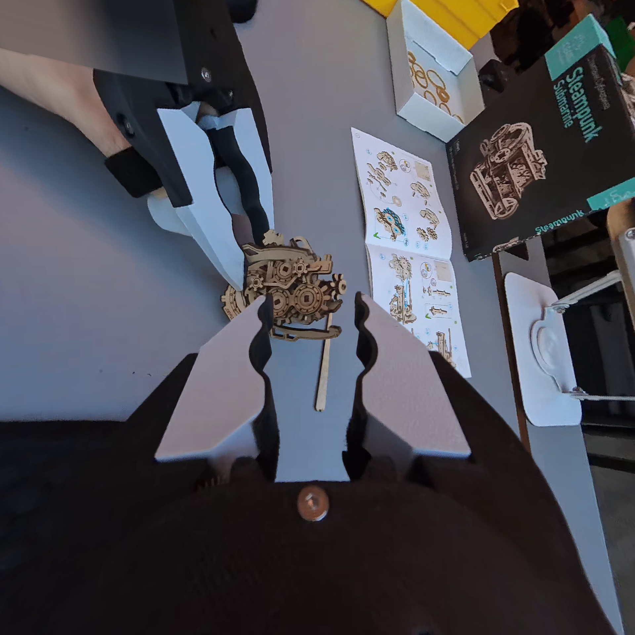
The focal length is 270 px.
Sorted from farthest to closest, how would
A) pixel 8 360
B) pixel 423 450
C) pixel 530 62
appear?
pixel 530 62 → pixel 8 360 → pixel 423 450

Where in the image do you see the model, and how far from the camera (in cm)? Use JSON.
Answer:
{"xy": [295, 292], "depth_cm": 17.4}

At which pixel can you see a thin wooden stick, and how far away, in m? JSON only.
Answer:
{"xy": [323, 371], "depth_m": 0.231}

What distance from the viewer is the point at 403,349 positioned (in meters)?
0.094

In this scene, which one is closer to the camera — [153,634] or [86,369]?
[153,634]

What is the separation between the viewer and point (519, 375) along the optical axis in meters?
0.370

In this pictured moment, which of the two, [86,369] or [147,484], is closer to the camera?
[147,484]

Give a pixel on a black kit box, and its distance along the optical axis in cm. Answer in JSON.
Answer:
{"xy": [543, 148], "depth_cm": 29.7}

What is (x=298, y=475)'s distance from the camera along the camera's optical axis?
0.678 ft

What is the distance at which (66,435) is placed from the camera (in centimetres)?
13.9

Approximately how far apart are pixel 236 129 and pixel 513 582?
211 millimetres

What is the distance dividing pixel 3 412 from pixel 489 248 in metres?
0.462

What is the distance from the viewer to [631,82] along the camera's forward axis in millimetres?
286

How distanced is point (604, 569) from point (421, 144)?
651 mm

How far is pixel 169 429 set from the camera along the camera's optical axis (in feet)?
0.222

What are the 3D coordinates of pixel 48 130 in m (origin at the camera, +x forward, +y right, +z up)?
(0.178, -0.180, 0.125)

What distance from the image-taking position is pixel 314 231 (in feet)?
0.865

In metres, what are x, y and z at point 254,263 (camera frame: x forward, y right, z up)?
(0.184, -0.043, 0.037)

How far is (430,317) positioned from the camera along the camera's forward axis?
31.5 centimetres

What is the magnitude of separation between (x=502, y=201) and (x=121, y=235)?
1.332 feet
